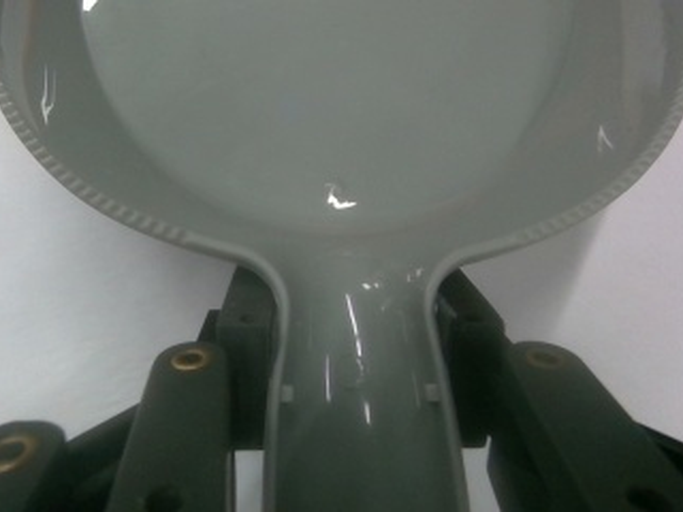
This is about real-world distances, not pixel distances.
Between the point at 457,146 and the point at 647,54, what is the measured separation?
0.184 feet

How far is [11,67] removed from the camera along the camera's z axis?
0.11m

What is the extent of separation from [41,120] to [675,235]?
0.22 metres

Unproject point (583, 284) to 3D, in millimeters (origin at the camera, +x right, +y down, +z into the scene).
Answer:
(89, 11, 179)

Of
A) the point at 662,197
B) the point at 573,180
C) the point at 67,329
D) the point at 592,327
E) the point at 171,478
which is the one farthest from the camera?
the point at 662,197

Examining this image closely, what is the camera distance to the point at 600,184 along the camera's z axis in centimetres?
10.5

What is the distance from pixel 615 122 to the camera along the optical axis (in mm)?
122

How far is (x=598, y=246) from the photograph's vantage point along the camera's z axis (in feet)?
0.61

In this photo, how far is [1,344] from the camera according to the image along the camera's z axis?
142 mm

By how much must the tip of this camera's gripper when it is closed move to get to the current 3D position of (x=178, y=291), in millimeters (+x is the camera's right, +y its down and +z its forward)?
(-56, 5, 44)

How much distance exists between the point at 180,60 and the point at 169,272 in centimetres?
7.0

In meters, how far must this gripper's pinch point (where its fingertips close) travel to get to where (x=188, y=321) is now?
0.07

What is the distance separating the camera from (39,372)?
14.2 cm

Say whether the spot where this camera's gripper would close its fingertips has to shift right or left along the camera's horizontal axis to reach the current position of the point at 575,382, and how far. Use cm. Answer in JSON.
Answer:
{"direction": "right", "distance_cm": 3.4}

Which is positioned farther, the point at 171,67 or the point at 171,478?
the point at 171,67

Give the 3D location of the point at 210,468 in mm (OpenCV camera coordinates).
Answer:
(-15, 24, 51)

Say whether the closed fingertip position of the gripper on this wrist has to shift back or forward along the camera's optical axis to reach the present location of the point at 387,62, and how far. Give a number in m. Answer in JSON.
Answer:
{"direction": "forward", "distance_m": 0.025}

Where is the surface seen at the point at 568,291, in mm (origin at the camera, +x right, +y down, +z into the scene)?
(82, 13, 177)

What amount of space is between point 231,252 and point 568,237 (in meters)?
0.14

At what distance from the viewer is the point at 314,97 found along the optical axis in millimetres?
135

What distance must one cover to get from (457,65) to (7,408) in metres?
0.17

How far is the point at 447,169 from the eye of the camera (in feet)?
0.42

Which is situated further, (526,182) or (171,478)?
(526,182)

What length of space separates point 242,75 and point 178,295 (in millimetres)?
76

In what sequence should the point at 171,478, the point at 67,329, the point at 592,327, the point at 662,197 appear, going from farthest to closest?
1. the point at 662,197
2. the point at 592,327
3. the point at 67,329
4. the point at 171,478

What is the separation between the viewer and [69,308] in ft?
0.49
